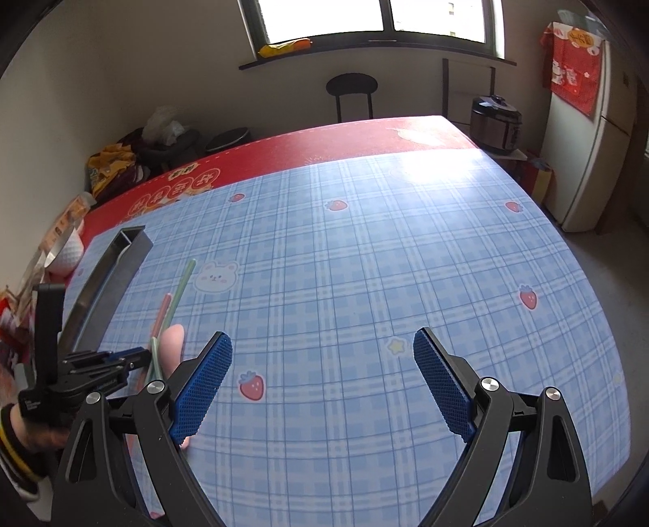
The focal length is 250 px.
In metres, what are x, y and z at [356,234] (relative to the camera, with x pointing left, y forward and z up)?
(-0.044, 0.299, 0.042)

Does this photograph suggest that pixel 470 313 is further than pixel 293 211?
No

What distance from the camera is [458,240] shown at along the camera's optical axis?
0.868 feet

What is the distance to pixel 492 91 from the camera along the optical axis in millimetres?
923

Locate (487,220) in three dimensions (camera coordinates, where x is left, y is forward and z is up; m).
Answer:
(-0.221, 0.274, 0.064)

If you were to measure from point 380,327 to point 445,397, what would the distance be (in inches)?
5.81

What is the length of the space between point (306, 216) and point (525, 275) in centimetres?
29.1

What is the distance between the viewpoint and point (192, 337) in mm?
247

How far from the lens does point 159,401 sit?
6.0 centimetres

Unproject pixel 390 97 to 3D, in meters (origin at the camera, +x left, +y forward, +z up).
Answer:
(-0.363, 1.045, 0.896)

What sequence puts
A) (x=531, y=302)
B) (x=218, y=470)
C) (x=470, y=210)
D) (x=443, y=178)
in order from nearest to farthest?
(x=218, y=470)
(x=531, y=302)
(x=470, y=210)
(x=443, y=178)

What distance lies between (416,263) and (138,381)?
35.1 centimetres

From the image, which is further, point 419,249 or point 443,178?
point 443,178

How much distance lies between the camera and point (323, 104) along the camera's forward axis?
42.20 inches

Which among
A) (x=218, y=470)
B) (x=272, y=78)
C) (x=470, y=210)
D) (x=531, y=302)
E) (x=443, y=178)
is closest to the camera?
(x=218, y=470)

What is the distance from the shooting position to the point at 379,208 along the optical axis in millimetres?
321

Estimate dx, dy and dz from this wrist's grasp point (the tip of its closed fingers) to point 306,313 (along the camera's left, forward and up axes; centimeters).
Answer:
(1.5, 11.4, -0.7)

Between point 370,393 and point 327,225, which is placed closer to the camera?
point 370,393

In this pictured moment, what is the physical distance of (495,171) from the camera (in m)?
0.338

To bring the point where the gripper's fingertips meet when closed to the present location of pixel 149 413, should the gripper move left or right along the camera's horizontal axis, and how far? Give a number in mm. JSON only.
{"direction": "left", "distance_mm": 52}

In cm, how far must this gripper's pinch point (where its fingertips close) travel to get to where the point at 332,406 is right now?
9.4

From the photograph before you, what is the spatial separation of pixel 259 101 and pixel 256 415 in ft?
4.304

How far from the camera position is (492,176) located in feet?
1.084

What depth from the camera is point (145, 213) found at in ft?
1.522

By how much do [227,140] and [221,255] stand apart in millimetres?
979

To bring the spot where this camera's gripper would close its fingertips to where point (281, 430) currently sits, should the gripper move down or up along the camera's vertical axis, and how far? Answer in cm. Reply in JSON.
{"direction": "down", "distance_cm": 9.8}

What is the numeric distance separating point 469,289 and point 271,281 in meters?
0.214
